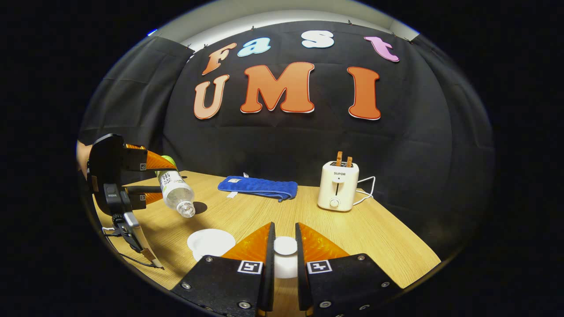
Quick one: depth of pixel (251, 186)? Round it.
~0.55 m
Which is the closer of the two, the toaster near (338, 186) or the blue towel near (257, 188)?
The toaster
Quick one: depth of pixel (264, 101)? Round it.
~0.59 m
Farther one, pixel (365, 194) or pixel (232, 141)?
Pixel (232, 141)
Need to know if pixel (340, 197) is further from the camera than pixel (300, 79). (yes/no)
No
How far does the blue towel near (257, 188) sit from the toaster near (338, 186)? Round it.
~0.31 m
